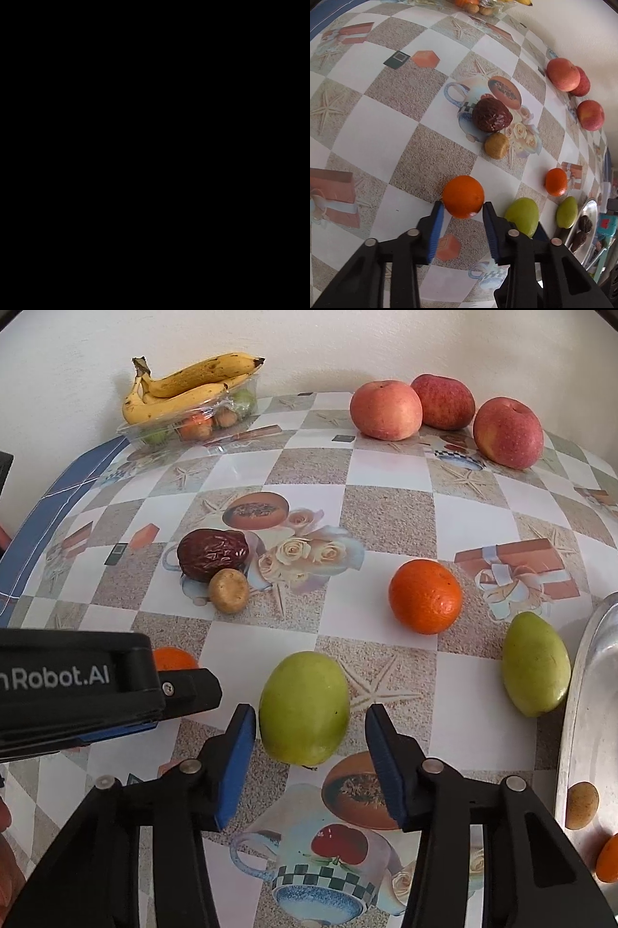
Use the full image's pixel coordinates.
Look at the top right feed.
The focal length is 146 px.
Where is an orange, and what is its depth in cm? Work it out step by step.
Location: (463, 196)
Edge pixels: (452, 178), (474, 215)
Span in the image = √((474 - 452)² + (215 - 178)²) = 43 px
Physical span ≈ 3.6 cm
Depth = focal length · physical span / span in the image = 146 · 3.6 / 43 = 12.2 cm
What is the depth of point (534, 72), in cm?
18.5
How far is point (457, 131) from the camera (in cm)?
13.8
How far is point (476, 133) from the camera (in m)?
0.145
